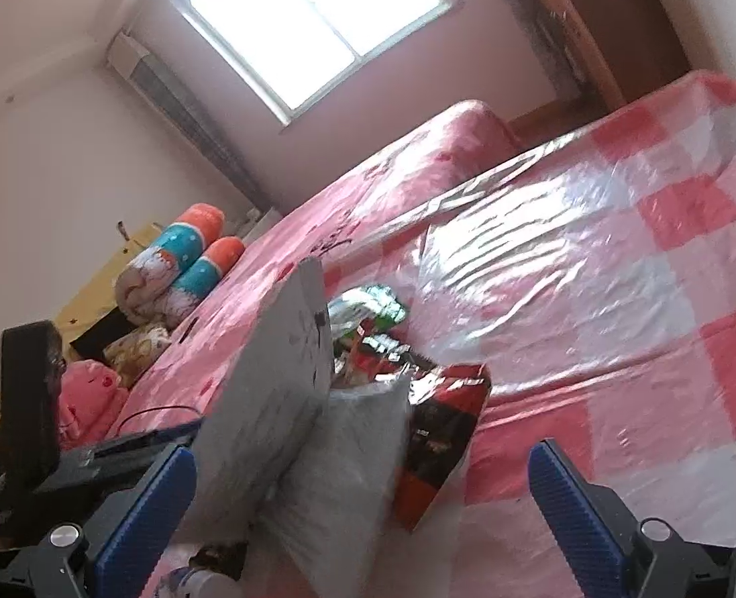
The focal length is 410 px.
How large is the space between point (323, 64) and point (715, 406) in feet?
9.562

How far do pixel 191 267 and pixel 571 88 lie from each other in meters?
2.329

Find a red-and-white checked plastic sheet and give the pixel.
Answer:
[732, 303]

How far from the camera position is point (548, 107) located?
2099 millimetres

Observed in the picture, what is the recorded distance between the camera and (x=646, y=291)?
0.167m

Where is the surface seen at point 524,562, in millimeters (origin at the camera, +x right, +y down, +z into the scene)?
(57, 93, 119)

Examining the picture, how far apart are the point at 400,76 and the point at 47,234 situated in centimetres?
240.9

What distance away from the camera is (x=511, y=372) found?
194 millimetres

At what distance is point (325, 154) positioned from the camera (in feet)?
9.179

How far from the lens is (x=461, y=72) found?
2180mm

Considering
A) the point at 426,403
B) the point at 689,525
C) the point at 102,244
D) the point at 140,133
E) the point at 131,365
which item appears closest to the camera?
the point at 689,525

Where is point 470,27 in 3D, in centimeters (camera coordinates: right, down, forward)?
(59.0, -158.9, 197.9)

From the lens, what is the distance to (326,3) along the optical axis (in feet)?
7.089

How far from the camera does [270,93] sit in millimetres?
2674

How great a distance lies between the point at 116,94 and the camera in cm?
257.0

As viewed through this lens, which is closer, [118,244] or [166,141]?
[118,244]

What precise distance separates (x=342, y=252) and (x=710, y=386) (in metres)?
0.392

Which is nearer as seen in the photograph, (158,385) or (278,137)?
(158,385)

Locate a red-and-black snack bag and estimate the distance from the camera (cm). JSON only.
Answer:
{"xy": [440, 431], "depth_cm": 16.5}
